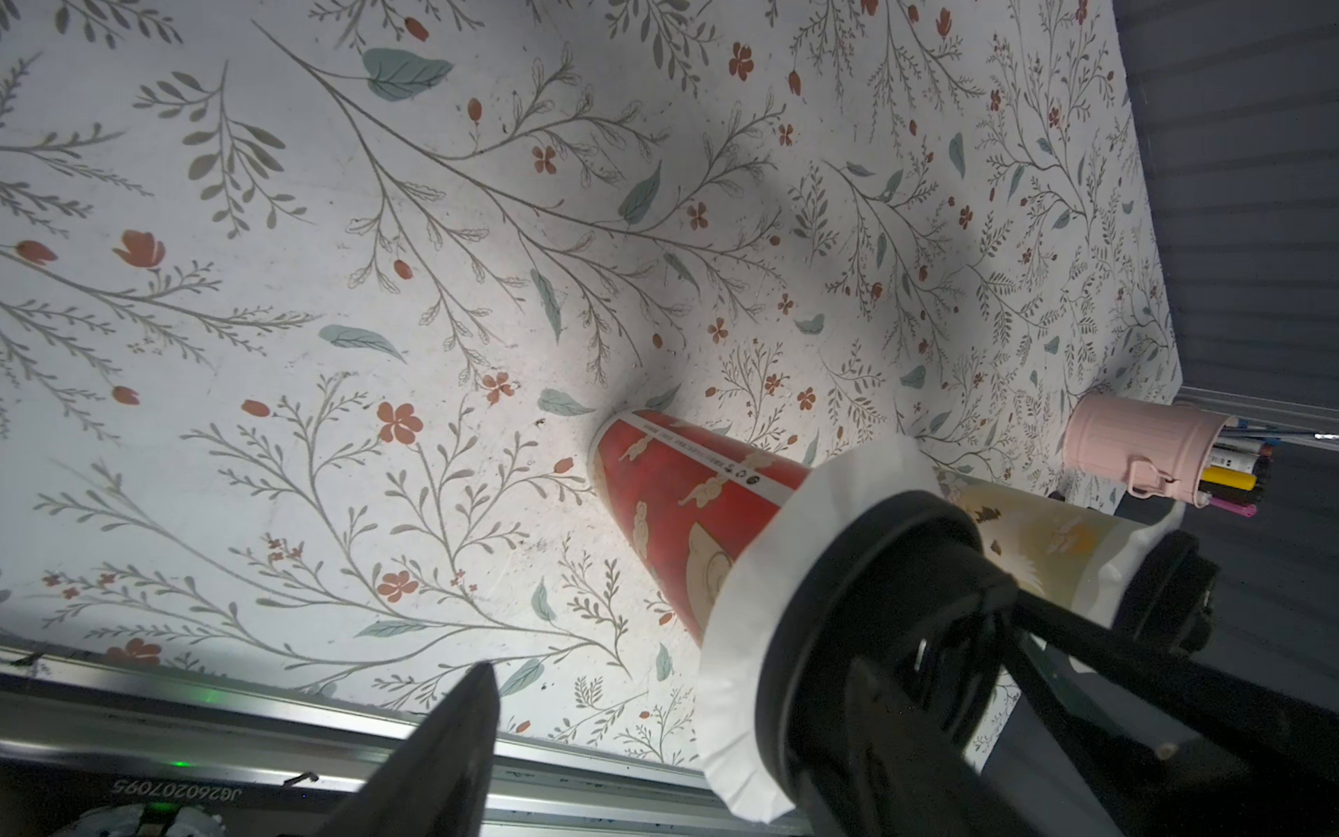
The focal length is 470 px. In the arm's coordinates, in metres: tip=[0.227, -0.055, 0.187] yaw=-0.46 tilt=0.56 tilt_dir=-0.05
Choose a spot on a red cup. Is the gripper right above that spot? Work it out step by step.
Red cup: at (690, 489)
Where the gripper would land: (498, 445)
Error right in the image ≈ 0.054 m
Error up in the image ≈ 0.002 m
Image right, in the arm's axes = (cos(yaw), sin(yaw)) = (cos(-0.46), sin(-0.46)) = (0.896, -0.444)
Image up, in the arm's axes = (-sin(yaw), cos(yaw)) = (0.444, 0.896)
Move = error right · image right + error up · image up = 0.054 · (0.896, -0.444) + 0.002 · (0.444, 0.896) = (0.049, -0.022) m
New position = tip + move = (0.227, -0.055) + (0.049, -0.022) = (0.276, -0.077) m
Length of the move = √(0.049² + (-0.022)²) = 0.054 m
Lined up (within 0.02 m)? 0.054 ≥ 0.02, so no
